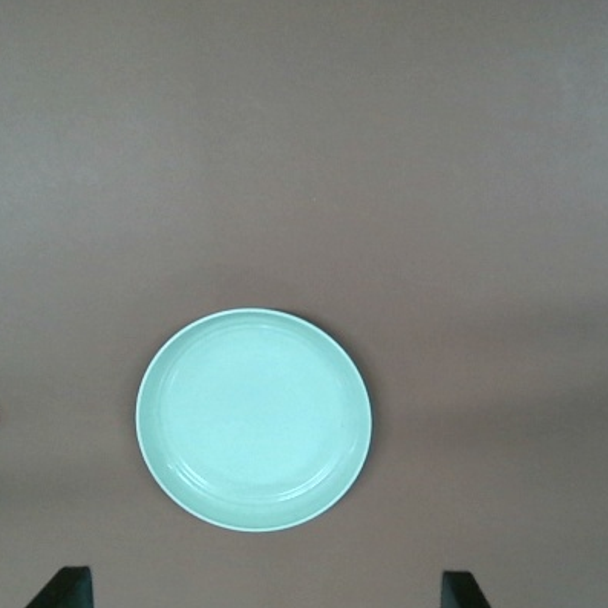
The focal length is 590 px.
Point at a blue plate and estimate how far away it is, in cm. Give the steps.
Pixel: (254, 412)
Edge pixels: (137, 420), (371, 420)
Size in pixels = 371 - 137 = 234 px
Physical size ≈ 19.9 cm
Distance = focal length * physical size / size in pixels = 590 * 19.9 / 234 = 50.2 cm
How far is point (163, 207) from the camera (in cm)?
48.1
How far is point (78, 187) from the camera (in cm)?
47.8
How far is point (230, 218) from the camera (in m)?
0.482
